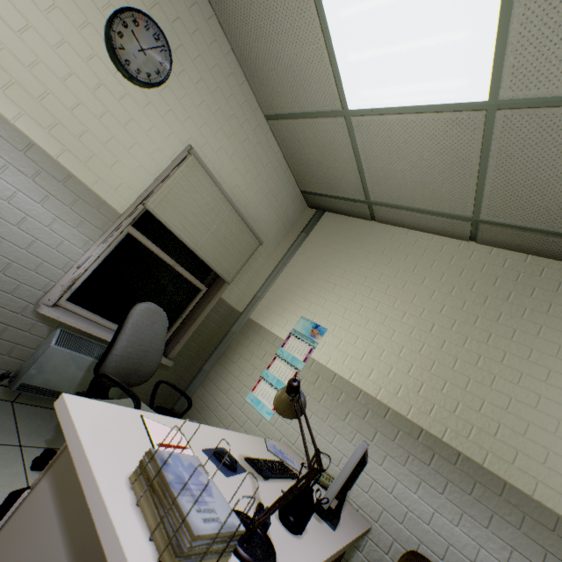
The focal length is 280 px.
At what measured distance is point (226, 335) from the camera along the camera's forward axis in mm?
3221

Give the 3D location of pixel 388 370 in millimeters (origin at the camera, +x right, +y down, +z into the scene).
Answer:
(901, 747, 2354)

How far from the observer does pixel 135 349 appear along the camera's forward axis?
1.84 m

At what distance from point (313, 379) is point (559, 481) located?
5.43 ft

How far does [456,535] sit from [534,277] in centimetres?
193

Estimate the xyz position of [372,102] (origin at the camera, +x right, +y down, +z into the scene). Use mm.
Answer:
(677, -1319, 2074)

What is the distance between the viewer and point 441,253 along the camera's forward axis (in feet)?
8.86

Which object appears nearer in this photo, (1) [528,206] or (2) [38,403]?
(1) [528,206]

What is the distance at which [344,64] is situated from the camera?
1969 mm

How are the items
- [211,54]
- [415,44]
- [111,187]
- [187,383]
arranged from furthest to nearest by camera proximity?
1. [187,383]
2. [211,54]
3. [111,187]
4. [415,44]

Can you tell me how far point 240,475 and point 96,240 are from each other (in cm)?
196

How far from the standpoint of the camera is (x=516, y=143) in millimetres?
1743

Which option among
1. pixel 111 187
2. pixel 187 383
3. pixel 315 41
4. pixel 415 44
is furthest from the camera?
pixel 187 383

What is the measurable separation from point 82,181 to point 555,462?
3.58m

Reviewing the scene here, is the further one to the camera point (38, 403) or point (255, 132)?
point (255, 132)

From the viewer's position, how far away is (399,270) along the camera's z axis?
110 inches

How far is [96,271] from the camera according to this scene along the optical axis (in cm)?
238

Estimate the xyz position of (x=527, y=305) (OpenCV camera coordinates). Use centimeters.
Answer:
(191, 19, 218)

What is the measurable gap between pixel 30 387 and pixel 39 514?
168cm

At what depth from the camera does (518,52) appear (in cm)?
141

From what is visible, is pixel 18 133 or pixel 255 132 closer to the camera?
pixel 18 133

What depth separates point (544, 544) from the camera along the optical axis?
1.55 metres

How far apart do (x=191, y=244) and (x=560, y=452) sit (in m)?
3.09
